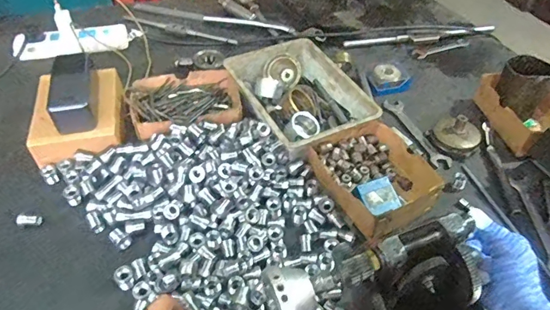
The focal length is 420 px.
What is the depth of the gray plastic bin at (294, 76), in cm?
71.6
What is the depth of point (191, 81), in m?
0.680
